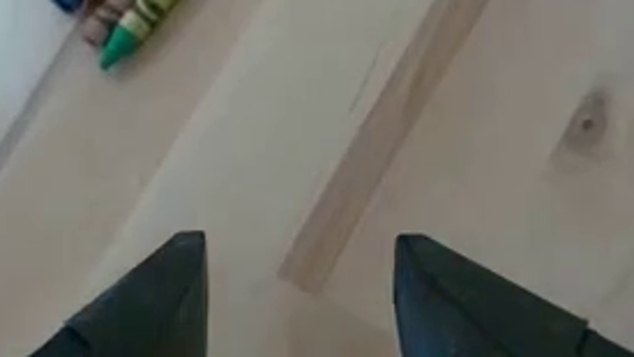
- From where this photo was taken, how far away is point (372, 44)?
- 7.9 inches
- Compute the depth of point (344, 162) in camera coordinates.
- 7.6 inches
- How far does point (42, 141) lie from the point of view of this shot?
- 8.3 inches
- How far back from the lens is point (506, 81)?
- 7.5 inches
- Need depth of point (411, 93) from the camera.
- 7.7 inches
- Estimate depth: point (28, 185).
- 8.2 inches
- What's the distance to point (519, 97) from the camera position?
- 7.4 inches
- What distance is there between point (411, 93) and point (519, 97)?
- 1.0 inches
